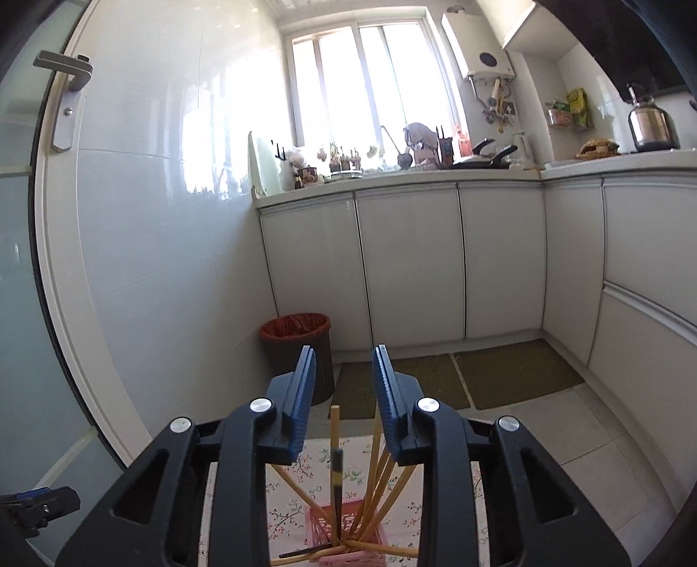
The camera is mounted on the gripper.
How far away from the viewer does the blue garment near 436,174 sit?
I'd need a view that shows the blue garment, and this one doesn't.
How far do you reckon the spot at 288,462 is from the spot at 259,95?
My estimate is 1451 mm.
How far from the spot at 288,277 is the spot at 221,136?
Estimated: 623 mm.
